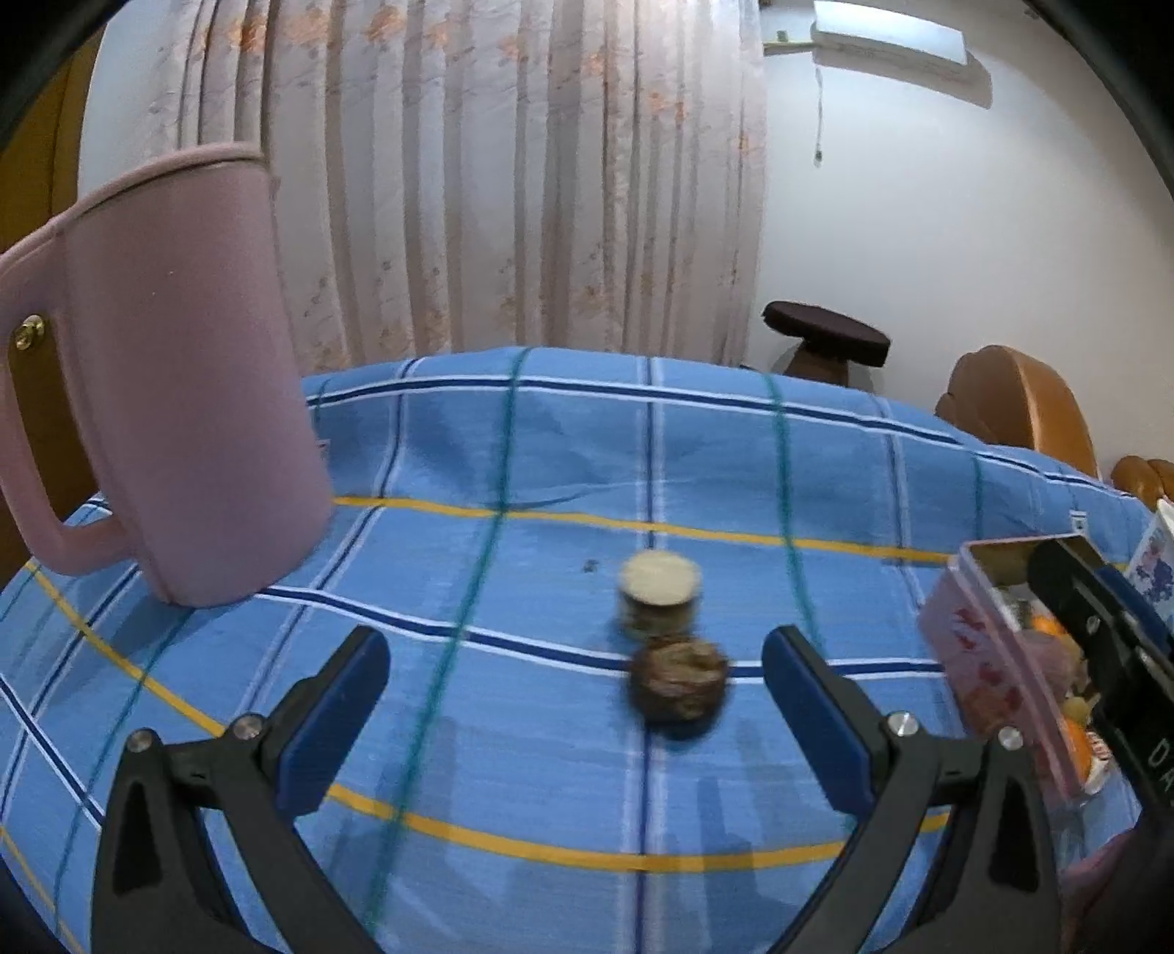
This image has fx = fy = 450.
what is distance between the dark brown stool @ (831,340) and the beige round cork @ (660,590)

approx 185.5 cm

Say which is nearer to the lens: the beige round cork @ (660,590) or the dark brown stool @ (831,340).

The nearer one is the beige round cork.

